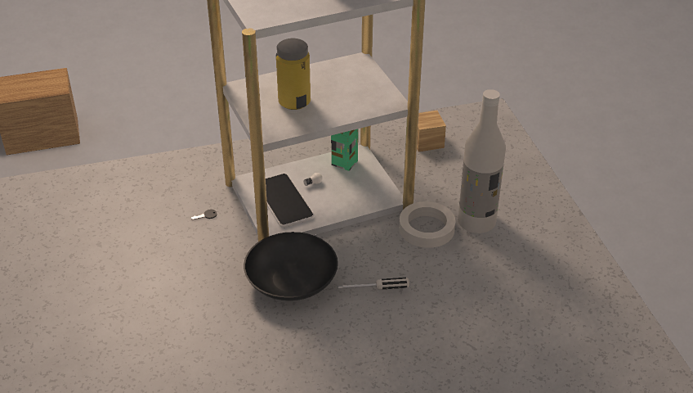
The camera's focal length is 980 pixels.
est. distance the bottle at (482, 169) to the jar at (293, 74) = 0.39 meters.
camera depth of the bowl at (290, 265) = 1.85 meters.
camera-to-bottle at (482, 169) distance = 1.82 meters.
